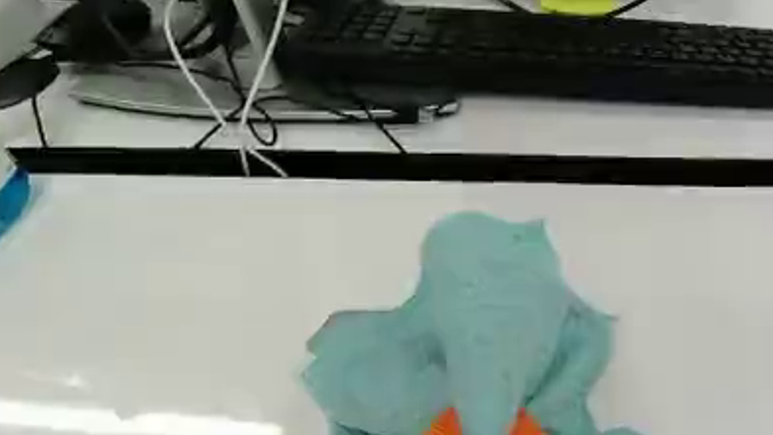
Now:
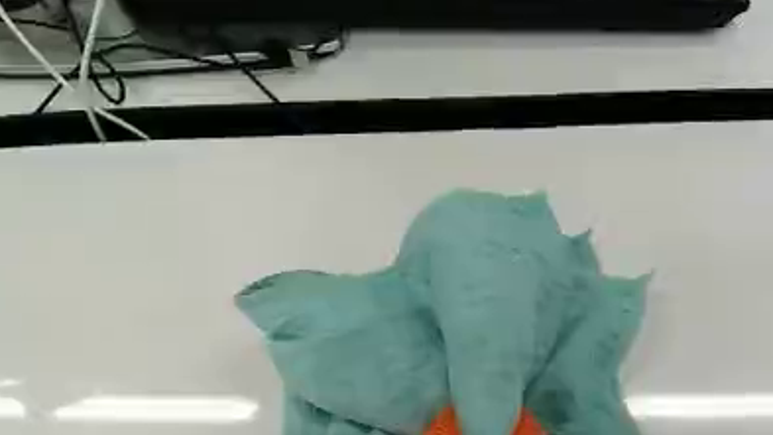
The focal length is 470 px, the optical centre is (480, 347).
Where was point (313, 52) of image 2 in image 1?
[437, 111]
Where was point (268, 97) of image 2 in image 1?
[397, 148]
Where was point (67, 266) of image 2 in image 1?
[227, 280]
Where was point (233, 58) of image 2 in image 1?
[367, 113]
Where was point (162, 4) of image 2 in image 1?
[304, 64]
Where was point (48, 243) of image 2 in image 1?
[209, 259]
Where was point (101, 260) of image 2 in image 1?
[256, 277]
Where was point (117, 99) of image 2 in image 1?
[268, 141]
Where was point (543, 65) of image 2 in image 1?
[637, 132]
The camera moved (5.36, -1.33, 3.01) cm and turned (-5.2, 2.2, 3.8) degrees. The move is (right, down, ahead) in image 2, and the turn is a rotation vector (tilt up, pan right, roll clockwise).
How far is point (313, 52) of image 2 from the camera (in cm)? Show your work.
In image 1: (437, 111)
Lens distortion: small
With the camera's turn undone = (437, 111) rotated by (5.2, -2.2, -3.8) degrees = (398, 58)
Shift in x = 398 - 313 = 85 px
Pixels from centre = 398 - 480 = -82 px
Depth = (focal length · move right - pixels from centre · move ahead) / shift = (470 · 5.36 - (-82) · 3.01) / 85 = (2519.2 - (-246.82)) / 85 = 2766.02 / 85 = 32.5 cm
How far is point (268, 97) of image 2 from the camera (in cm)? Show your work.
In image 1: (397, 148)
Lens distortion: small
With the camera's turn undone = (397, 148) rotated by (5.2, -2.2, -3.8) degrees = (359, 101)
Shift in x = 359 - 268 = 91 px
Pixels from centre = 359 - 480 = -121 px
Depth = (focal length · move right - pixels from centre · move ahead) / shift = (470 · 5.36 - (-121) · 3.01) / 91 = (2519.2 - (-364.21)) / 91 = 2883.41 / 91 = 31.7 cm
